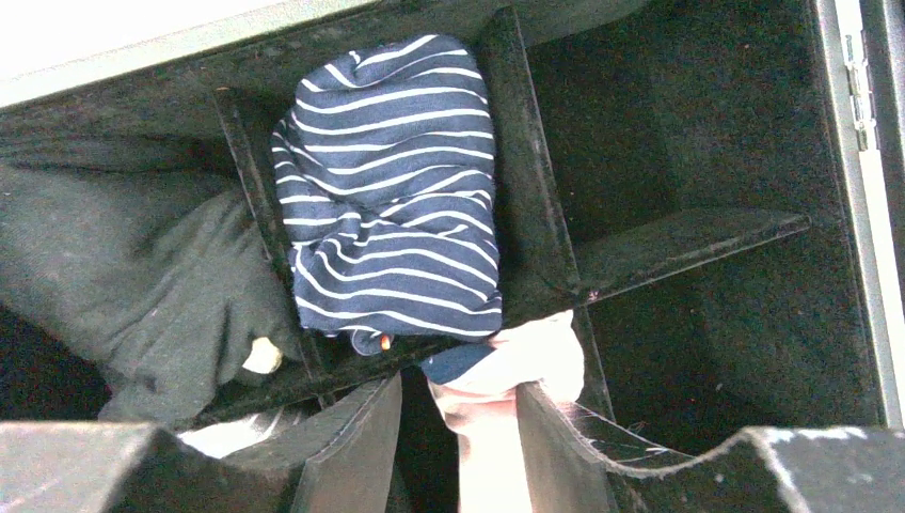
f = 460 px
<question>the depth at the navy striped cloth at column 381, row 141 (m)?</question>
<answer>Somewhere near 0.127 metres.</answer>
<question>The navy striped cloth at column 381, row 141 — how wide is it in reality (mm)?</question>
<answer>Roughly 62 millimetres.</answer>
